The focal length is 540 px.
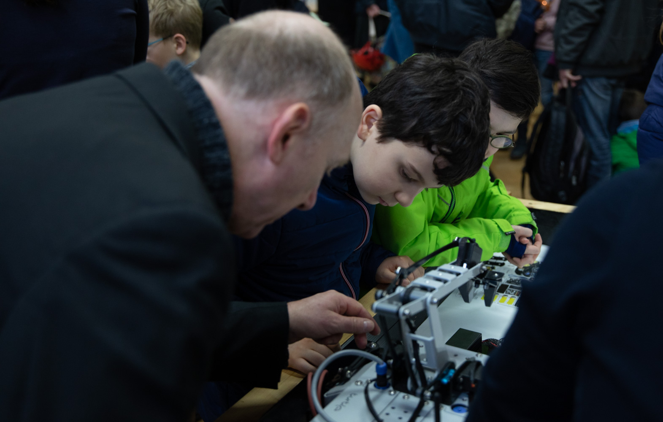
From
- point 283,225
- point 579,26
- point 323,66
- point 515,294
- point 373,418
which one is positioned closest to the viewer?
point 323,66

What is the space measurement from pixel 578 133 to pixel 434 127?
7.28ft

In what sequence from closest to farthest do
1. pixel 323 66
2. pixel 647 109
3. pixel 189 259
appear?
pixel 189 259
pixel 323 66
pixel 647 109

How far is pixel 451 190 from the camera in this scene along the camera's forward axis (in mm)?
1730

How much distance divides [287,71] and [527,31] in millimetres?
3832

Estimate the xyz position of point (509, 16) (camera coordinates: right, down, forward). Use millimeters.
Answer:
(1290, -1414, 3953)

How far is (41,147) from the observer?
0.57m

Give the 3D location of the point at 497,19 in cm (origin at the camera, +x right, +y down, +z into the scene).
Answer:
(109, -125, 356)

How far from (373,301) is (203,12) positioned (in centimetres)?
195

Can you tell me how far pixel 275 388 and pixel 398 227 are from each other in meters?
0.65

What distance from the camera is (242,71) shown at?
0.69 metres

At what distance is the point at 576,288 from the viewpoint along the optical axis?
548 mm

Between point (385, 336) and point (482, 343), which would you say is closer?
point (385, 336)

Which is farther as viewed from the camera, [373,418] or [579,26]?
[579,26]

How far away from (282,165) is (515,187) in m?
3.61

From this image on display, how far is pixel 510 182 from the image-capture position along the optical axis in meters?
4.14

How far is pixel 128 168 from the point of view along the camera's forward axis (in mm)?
527

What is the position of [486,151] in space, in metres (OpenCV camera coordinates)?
(0.42, -0.16, 1.47)

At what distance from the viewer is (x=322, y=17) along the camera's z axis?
4625 millimetres

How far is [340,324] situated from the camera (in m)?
1.12

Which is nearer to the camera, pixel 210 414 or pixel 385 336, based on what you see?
pixel 385 336

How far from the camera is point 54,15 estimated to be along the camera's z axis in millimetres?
1430

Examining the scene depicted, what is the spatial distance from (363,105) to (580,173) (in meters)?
2.19
